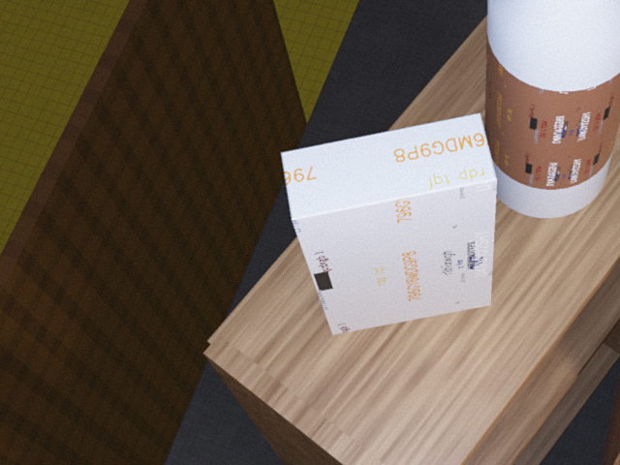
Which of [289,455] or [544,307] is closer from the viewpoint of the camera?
[544,307]

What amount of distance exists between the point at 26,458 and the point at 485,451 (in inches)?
24.90

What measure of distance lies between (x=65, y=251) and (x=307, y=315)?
60.9 centimetres

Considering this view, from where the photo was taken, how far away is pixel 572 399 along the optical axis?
1.08 metres

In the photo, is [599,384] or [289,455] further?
[599,384]

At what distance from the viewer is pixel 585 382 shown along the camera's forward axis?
42.70 inches

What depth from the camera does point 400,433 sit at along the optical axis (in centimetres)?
63.3

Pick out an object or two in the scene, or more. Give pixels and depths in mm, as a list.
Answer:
- box (396,222): 530 mm

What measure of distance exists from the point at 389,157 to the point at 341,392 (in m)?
0.19

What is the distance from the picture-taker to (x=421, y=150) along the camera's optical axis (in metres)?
0.52

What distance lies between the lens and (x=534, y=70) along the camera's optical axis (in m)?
0.53

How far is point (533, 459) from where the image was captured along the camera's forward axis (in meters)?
1.06

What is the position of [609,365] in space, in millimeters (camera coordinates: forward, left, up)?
(1088, -295, -131)

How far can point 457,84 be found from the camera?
0.72 m

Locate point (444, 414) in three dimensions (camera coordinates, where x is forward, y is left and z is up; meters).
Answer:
(0.635, -0.077, -0.104)

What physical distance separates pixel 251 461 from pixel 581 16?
72.2 centimetres

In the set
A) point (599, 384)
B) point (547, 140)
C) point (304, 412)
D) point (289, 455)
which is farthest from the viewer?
point (599, 384)

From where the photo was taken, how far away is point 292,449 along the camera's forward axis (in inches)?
30.67
